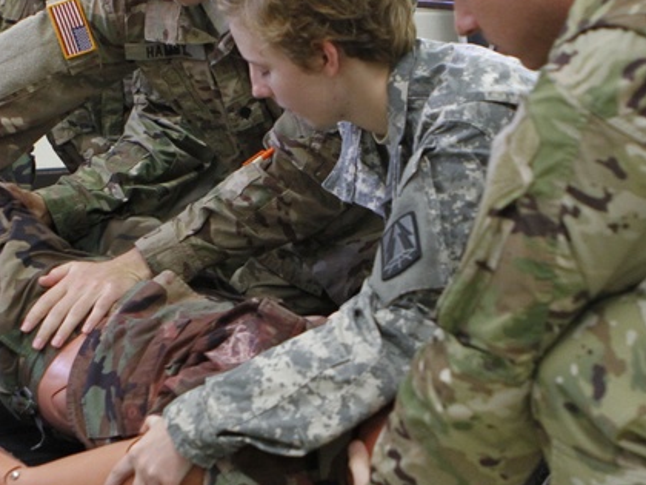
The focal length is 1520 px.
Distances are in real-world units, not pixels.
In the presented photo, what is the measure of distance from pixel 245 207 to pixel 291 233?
0.31 ft

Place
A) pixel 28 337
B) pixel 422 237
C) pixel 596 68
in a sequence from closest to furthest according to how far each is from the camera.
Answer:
pixel 596 68 → pixel 422 237 → pixel 28 337

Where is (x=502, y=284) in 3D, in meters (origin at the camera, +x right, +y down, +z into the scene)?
(0.18, 0.04, 1.51)

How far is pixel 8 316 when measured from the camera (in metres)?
2.38

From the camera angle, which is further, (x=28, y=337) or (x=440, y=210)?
(x=28, y=337)

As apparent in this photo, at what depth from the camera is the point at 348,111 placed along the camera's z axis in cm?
205

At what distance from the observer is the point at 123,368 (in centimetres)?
214

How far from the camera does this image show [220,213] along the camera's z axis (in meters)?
2.53

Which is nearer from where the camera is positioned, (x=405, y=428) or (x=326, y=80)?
(x=405, y=428)

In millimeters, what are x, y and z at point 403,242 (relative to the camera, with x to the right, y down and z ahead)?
(98, 0, 1859)

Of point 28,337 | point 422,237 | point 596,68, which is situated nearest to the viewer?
point 596,68

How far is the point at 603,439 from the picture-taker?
1.49 m

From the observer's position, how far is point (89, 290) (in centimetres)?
234

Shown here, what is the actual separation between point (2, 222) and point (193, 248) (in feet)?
1.12

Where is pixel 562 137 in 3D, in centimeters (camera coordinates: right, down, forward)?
(23, -10, 146)

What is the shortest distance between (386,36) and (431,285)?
358mm

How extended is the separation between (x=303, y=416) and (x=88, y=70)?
106cm

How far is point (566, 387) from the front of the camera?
150 centimetres

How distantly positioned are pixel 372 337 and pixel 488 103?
33 centimetres

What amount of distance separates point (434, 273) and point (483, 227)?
0.30 meters

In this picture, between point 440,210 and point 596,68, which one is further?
point 440,210

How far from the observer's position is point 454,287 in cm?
155

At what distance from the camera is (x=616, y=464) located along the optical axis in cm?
149
